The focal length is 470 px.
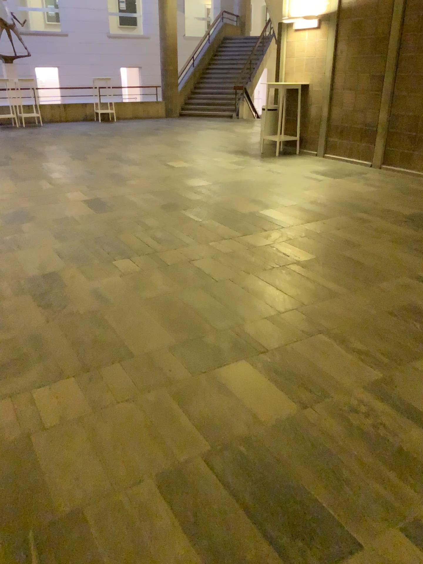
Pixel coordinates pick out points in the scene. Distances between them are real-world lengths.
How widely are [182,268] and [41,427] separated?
1759 mm

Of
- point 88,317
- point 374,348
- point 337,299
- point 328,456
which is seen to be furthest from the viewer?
point 337,299

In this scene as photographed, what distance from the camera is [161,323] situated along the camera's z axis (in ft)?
8.98

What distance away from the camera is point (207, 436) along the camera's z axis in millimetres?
1886

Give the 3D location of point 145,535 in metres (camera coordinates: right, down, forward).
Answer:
(-0.21, 0.82, 1.49)

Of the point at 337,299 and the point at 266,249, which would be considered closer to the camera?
the point at 337,299

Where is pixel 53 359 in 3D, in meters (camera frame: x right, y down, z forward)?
(-0.81, 0.43, 2.40)

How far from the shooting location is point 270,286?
3.21m

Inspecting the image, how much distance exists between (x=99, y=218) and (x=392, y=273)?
2800mm

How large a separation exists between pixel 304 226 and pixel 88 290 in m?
2.24

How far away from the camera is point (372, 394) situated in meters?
2.14

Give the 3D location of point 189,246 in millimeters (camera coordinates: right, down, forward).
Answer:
(-178, -245, 3936)

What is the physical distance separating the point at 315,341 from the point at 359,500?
3.43 feet

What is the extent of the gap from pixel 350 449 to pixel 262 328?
976 mm

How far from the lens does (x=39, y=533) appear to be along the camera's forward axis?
58.5 inches

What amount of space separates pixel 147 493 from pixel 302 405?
0.79 meters

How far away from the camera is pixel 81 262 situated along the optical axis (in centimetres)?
361

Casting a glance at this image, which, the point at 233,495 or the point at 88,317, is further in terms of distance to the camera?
the point at 88,317

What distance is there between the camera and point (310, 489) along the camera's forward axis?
165cm

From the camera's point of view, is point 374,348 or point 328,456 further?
point 374,348

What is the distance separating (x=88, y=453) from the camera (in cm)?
180

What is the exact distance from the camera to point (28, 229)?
436 cm

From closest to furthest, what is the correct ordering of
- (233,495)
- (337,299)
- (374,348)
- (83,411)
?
(233,495) → (83,411) → (374,348) → (337,299)
